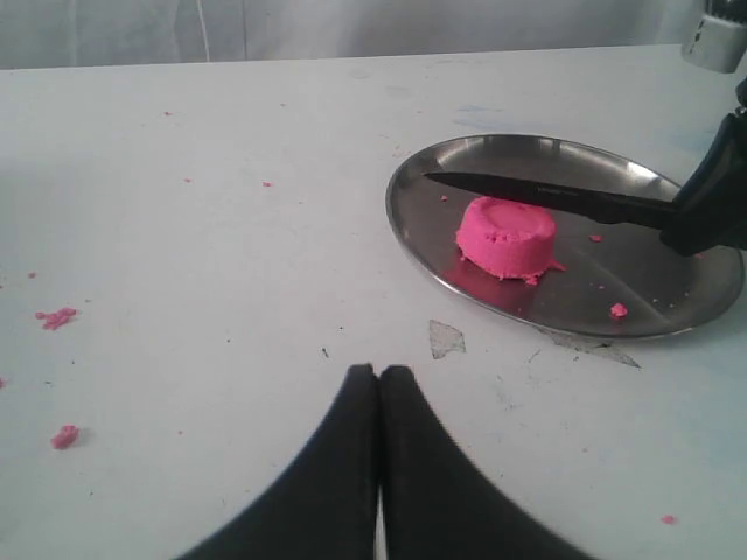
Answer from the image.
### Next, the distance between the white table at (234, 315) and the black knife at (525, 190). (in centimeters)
20.3 cm

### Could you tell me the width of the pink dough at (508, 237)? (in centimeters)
6.6 cm

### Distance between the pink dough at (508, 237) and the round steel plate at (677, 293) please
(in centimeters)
11.9 cm

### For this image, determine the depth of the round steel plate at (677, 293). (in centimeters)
38.5 cm

